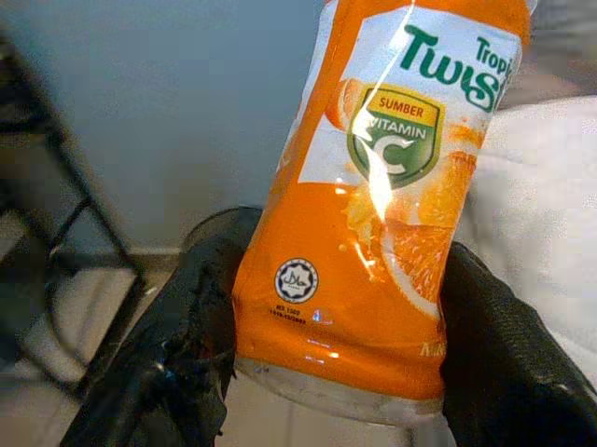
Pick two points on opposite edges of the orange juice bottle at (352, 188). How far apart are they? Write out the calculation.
True span ≈ 3.9 cm
Endpoints: (277, 171), (459, 214)
Span in the image = sqrt((459 - 277)^2 + (214 - 171)^2) = 187 px
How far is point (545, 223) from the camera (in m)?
0.367
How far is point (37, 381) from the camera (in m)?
0.917
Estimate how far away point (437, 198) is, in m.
0.074
